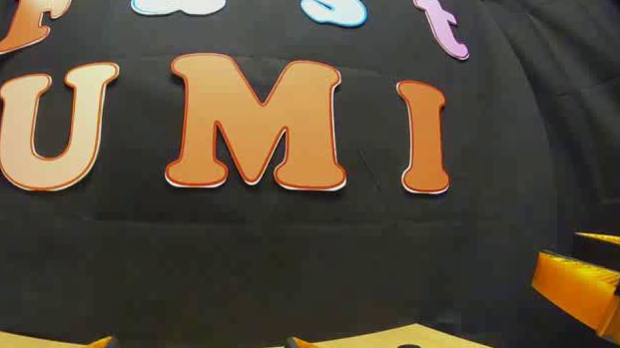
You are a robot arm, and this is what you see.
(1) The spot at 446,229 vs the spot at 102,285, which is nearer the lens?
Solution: the spot at 102,285
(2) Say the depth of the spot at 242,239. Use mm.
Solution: 617 millimetres
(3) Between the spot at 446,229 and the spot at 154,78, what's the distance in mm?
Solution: 816 millimetres
